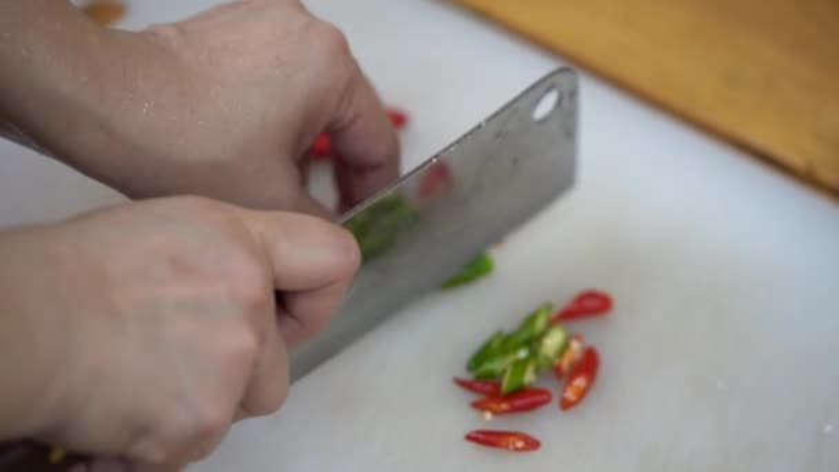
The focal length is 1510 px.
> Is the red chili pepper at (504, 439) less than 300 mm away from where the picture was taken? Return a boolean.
False
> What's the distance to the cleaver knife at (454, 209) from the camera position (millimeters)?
672 mm.
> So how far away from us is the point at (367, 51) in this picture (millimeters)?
796 mm.
